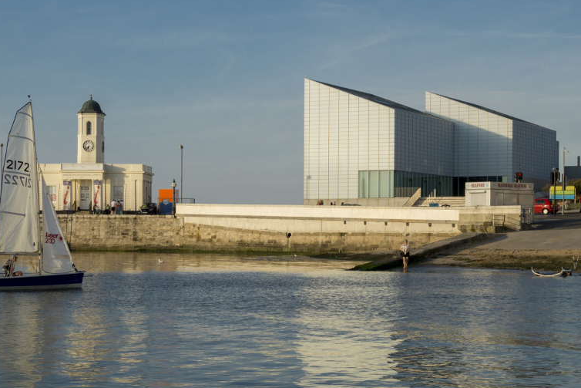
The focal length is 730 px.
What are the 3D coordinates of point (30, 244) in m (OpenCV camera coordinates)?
(-12.13, 2.37, 33.66)

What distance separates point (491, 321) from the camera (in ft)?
76.6

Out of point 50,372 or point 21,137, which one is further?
point 21,137

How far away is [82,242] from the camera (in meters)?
74.6

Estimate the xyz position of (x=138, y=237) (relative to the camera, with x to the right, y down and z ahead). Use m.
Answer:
(-15.41, 4.45, 73.57)

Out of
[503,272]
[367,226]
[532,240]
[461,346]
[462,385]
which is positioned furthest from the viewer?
[367,226]

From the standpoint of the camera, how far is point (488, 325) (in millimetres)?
22561

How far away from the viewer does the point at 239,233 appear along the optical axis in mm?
66779

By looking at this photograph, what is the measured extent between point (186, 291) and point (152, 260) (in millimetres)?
26157

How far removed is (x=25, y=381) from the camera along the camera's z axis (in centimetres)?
1464

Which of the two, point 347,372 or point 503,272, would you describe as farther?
point 503,272

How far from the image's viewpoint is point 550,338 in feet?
65.9

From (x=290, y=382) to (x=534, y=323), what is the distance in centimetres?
1101

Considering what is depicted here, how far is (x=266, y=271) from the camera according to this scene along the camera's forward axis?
4527 cm

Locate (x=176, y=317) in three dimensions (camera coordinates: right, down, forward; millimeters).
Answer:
(-3873, 4175, 24580)

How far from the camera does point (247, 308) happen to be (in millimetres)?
26940

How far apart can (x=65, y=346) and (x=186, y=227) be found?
5252cm

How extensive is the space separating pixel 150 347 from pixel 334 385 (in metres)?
6.16

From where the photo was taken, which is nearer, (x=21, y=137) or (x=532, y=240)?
(x=21, y=137)

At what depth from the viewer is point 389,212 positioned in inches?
2279

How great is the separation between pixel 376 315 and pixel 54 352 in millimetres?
11094

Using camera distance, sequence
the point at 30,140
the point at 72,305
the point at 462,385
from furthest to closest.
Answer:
1. the point at 30,140
2. the point at 72,305
3. the point at 462,385

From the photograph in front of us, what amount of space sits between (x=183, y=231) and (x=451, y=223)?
27849mm
